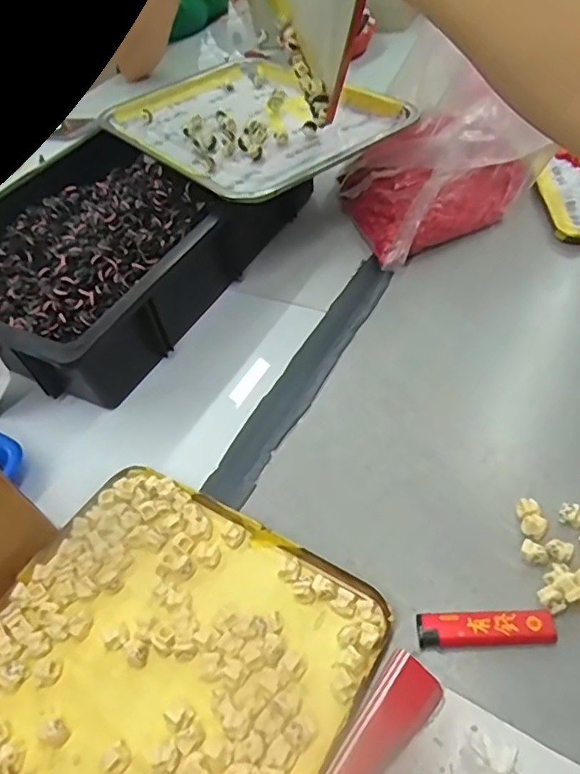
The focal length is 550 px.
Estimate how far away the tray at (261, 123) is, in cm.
68.0
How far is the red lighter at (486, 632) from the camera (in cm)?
33.4
